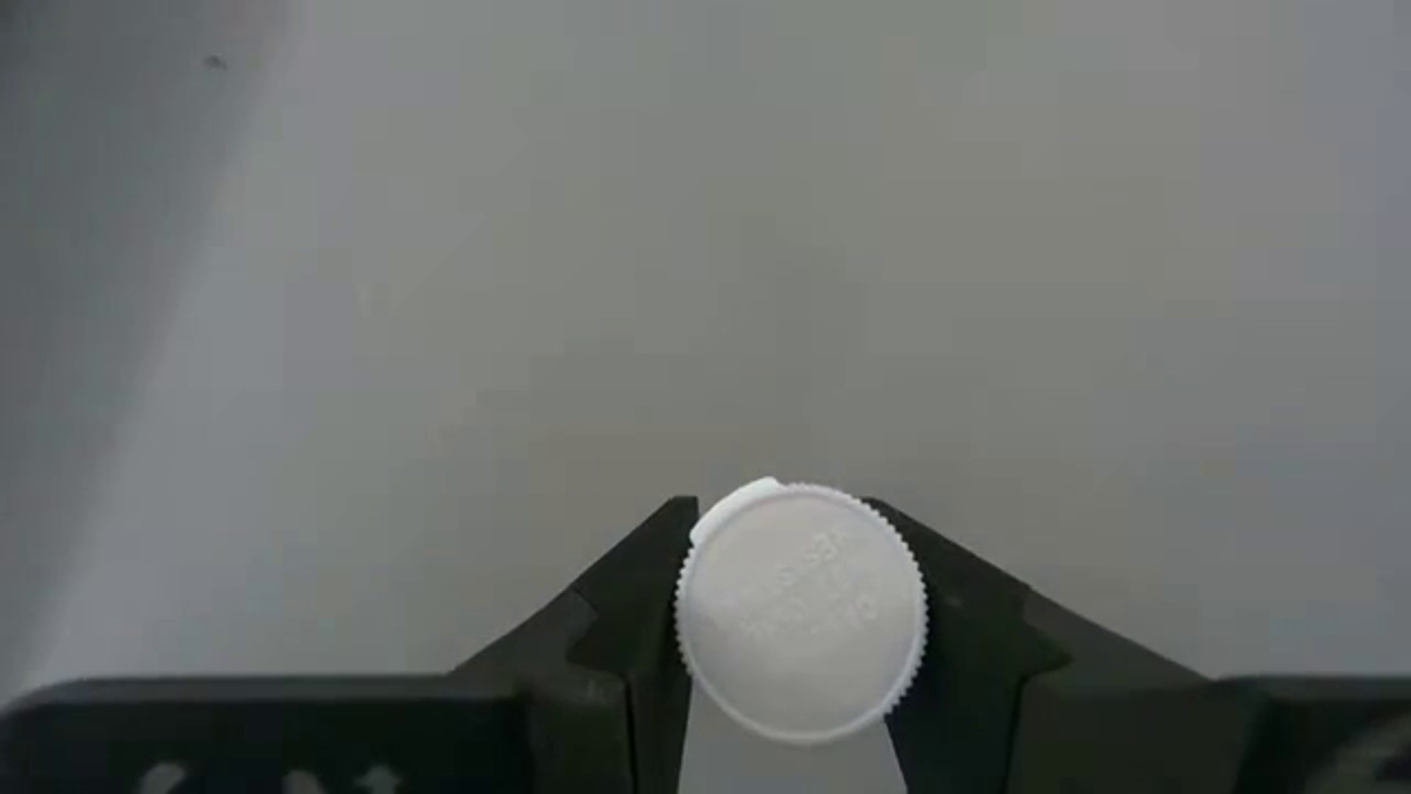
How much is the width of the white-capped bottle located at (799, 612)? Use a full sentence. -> Measured across, the white-capped bottle located at (799, 612) comes to 2.6 cm.
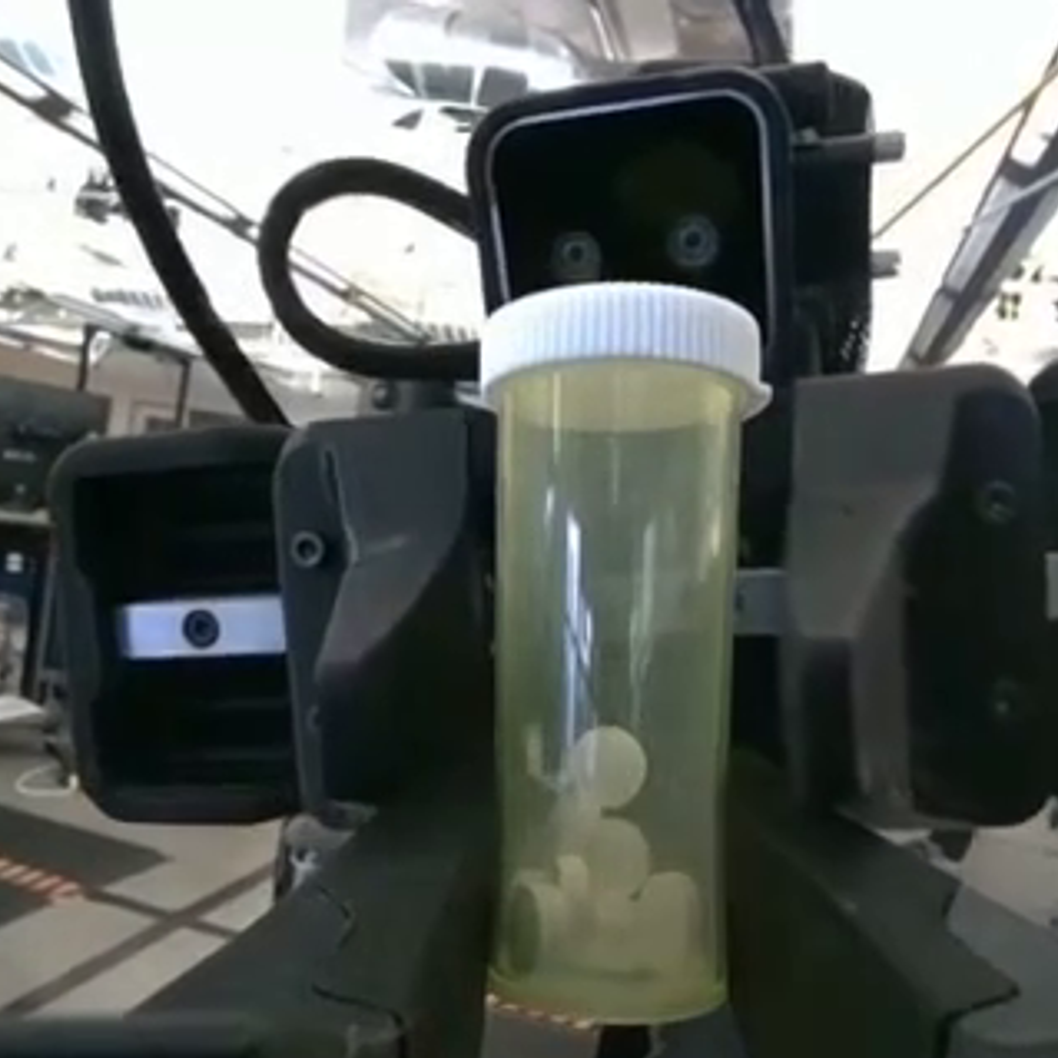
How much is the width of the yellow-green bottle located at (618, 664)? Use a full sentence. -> Measured across, the yellow-green bottle located at (618, 664) comes to 2.1 cm.
